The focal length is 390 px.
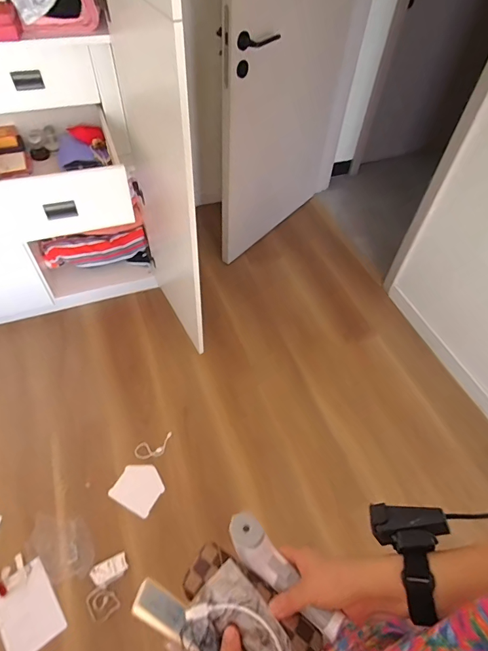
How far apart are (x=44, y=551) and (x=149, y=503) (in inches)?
12.98

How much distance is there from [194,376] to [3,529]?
0.79 meters

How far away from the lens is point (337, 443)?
149.8cm

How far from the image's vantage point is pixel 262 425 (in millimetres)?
1499

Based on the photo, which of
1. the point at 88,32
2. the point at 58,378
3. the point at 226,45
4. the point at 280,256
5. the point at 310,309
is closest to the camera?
the point at 88,32

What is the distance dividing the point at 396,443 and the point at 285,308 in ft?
2.53

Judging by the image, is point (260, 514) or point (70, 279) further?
point (70, 279)

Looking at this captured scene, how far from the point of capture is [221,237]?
200.2 cm

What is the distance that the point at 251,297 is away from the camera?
1942 millimetres

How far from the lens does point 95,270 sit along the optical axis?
1903mm

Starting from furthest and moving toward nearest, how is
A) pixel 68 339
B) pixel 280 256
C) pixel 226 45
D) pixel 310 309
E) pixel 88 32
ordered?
pixel 280 256 > pixel 310 309 > pixel 68 339 > pixel 226 45 > pixel 88 32

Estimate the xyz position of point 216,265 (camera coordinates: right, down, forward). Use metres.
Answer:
(-0.145, -0.315, 2.032)

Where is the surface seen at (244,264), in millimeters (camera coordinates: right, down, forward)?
(4, -329, 2099)

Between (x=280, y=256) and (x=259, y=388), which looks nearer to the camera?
(x=259, y=388)

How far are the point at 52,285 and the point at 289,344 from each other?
3.688 ft

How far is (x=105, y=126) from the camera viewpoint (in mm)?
1353

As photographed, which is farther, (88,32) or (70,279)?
(70,279)

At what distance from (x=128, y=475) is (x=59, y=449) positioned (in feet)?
0.86

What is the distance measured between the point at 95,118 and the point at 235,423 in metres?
1.20

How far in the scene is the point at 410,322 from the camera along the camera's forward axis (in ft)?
6.71

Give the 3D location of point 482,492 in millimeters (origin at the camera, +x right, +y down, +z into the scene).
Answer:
(896, 627, 1456)

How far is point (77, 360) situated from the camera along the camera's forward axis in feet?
5.32

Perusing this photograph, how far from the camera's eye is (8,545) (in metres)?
1.19
